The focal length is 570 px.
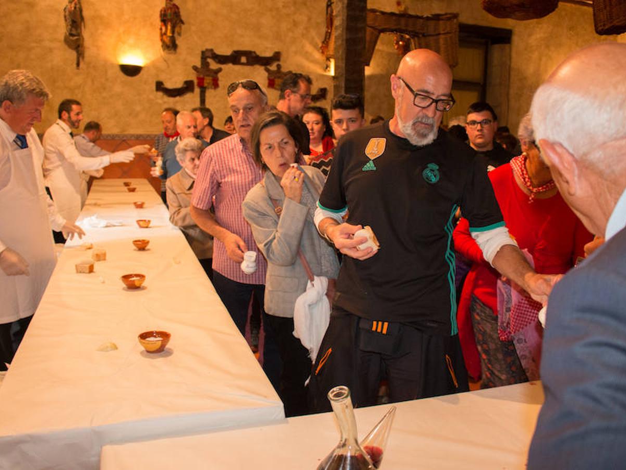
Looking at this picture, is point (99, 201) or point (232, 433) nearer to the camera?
point (232, 433)

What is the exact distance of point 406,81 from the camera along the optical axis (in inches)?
77.1

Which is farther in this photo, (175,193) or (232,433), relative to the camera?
(175,193)

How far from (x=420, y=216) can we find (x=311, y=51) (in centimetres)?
870

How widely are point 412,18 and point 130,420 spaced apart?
9.03 meters

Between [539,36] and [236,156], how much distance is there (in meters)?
9.12

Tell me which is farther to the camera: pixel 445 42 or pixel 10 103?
pixel 445 42

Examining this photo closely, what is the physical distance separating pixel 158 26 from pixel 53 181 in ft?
14.0

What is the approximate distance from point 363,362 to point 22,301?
2.14m

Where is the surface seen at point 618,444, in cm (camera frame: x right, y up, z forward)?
(33, -23, 61)

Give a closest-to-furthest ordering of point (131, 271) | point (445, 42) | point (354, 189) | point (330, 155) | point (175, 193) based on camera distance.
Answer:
point (354, 189)
point (131, 271)
point (330, 155)
point (175, 193)
point (445, 42)

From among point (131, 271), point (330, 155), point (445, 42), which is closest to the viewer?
point (131, 271)

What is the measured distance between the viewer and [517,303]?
91.2 inches

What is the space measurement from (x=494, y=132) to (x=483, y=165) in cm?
221

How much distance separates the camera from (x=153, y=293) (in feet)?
8.02

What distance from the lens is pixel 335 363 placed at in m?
1.99

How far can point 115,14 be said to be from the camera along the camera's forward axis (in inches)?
353

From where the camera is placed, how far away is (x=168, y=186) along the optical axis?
4.16 meters

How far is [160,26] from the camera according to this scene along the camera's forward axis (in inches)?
361

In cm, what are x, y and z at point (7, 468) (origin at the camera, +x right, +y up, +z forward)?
(-69, -52, 128)

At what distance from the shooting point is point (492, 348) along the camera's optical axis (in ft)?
8.29

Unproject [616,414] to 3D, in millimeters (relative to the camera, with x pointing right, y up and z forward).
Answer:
(330, -195, 614)

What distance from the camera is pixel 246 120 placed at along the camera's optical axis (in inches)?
123
